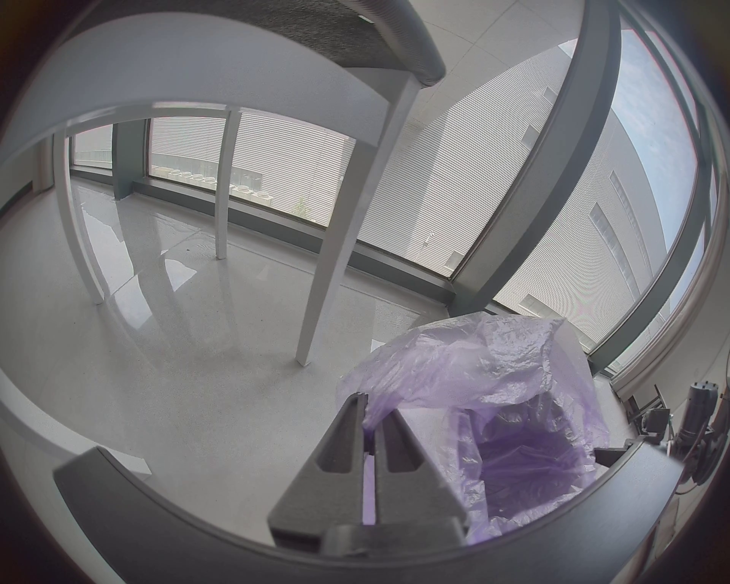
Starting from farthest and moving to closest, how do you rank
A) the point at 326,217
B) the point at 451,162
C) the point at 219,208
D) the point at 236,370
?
1. the point at 326,217
2. the point at 451,162
3. the point at 219,208
4. the point at 236,370

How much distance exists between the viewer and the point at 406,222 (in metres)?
0.60

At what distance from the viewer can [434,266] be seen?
68.4 cm

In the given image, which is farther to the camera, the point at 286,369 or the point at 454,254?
the point at 454,254

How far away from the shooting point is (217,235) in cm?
41.1

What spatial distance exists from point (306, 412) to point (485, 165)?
740mm

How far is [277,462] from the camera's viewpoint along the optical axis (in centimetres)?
21.0

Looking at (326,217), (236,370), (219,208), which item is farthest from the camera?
(326,217)

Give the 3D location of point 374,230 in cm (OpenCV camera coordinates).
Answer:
(3.4, -20.7, 63.3)

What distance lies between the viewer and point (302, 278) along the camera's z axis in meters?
0.52

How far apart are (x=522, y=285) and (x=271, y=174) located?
102.4 centimetres

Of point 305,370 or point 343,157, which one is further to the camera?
point 343,157

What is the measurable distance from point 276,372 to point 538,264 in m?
0.92

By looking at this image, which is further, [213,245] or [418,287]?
[418,287]

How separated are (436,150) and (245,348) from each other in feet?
2.19

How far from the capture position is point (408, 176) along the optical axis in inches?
20.22

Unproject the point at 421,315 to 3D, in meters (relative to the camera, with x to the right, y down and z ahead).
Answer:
(0.177, 0.068, 0.593)

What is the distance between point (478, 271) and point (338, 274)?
0.50m

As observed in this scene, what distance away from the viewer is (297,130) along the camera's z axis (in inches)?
17.88

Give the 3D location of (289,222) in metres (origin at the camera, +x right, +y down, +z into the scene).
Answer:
(-0.244, -0.228, 0.594)

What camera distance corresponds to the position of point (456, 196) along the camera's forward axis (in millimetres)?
526

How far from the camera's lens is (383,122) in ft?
0.40

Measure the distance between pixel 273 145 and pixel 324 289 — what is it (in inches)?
22.31
